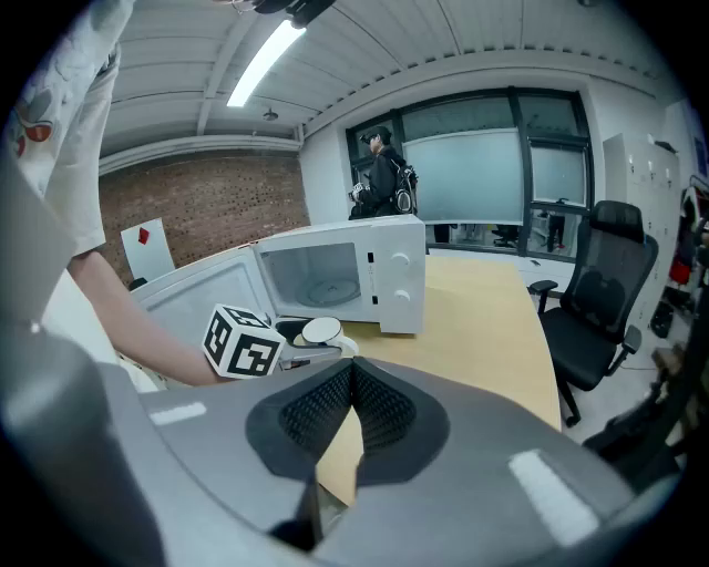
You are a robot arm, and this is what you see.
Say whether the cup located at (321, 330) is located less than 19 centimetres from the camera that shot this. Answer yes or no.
no
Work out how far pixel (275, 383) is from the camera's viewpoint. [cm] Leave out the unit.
7.1
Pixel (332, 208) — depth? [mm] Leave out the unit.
2923
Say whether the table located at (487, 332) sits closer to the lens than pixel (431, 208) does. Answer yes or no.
yes
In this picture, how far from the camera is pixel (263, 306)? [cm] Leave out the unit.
45.1
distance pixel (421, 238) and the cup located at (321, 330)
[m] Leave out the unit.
0.242
